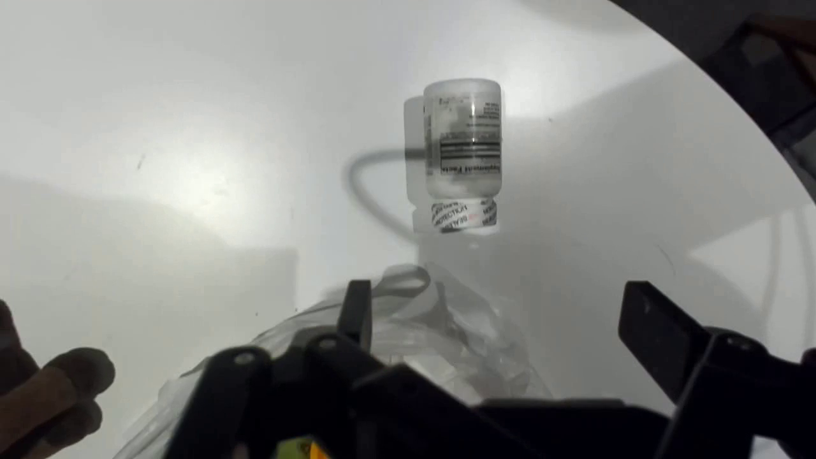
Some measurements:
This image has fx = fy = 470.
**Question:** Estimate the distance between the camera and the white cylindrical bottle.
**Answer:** about 26.3 centimeters

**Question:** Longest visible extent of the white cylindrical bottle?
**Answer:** about 8.6 centimeters

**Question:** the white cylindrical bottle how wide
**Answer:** about 4.4 centimeters

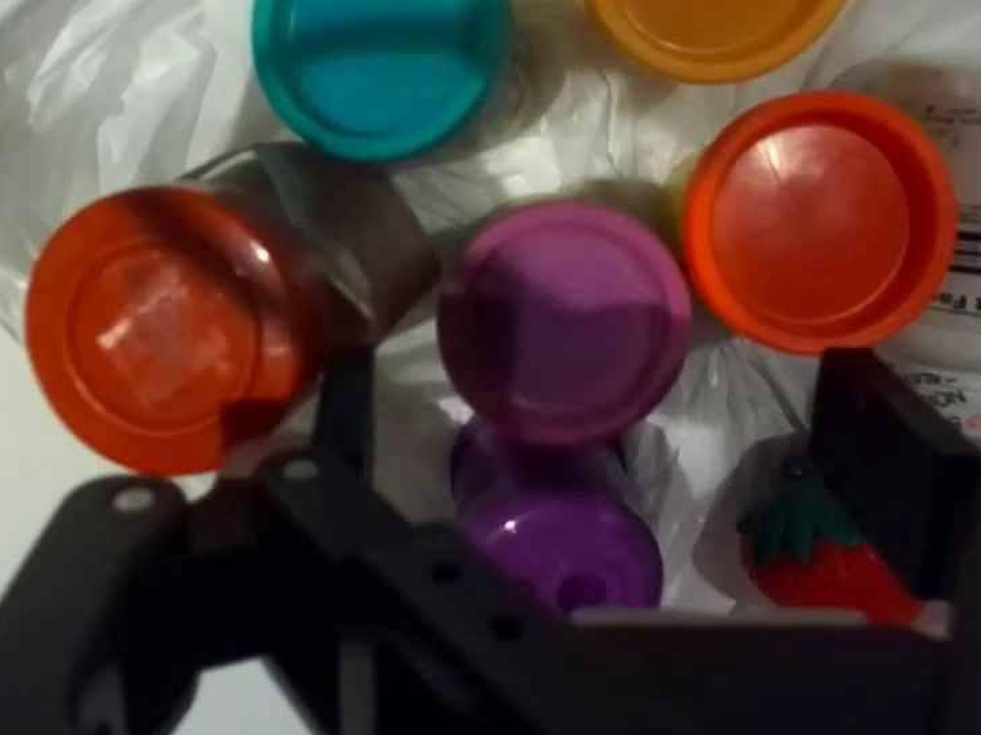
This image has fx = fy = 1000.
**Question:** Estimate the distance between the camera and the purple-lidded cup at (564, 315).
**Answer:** about 19.9 centimeters

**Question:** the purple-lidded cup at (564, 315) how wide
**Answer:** about 4.9 centimeters

